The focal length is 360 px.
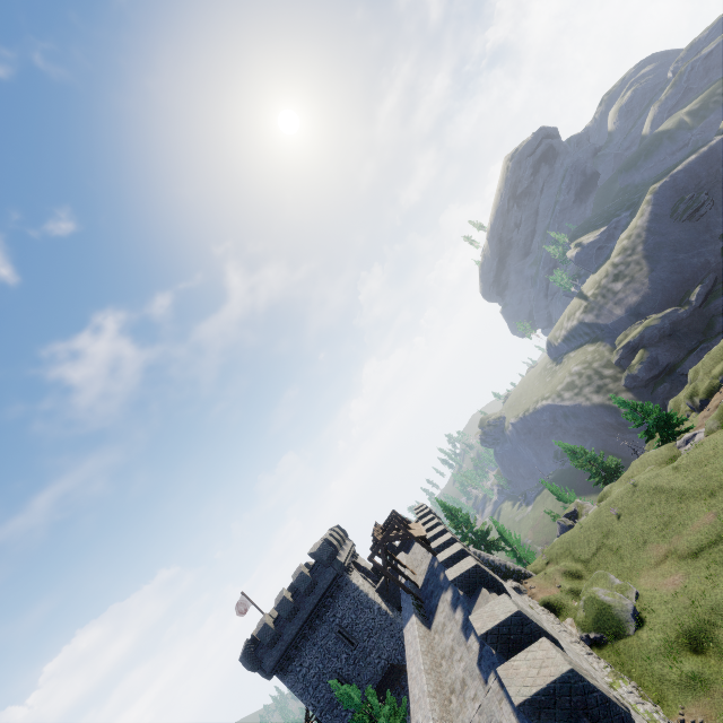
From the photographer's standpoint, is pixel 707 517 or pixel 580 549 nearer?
pixel 707 517

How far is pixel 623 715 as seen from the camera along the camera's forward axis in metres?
6.75

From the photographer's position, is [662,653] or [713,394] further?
[713,394]

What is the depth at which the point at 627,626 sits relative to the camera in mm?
21828

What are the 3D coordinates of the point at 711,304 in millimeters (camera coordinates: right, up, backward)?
(69637, 11363, -72000)

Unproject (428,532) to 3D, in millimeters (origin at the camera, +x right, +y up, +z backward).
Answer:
(4544, -11570, -24438)

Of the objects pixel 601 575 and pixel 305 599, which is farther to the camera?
pixel 305 599

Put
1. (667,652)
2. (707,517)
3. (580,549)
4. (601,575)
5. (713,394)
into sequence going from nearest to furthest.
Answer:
(667,652) → (707,517) → (601,575) → (580,549) → (713,394)

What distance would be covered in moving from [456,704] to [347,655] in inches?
919

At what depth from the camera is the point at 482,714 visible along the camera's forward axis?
11086mm

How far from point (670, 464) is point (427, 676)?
98.0 feet

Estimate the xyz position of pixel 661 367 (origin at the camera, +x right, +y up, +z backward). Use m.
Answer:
(59.69, -1.24, -71.94)

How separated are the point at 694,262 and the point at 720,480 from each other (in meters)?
78.1

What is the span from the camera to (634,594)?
2370 centimetres

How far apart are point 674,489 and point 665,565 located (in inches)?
241

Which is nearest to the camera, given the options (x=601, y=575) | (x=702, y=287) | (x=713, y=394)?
(x=601, y=575)

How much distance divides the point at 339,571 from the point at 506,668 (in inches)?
1098

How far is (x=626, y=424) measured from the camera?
7644 cm

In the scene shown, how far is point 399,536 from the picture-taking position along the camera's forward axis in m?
23.9

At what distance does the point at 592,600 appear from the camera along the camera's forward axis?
961 inches

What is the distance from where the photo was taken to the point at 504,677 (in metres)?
7.79

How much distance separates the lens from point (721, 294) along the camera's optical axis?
233 ft

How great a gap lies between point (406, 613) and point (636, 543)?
20.4 meters
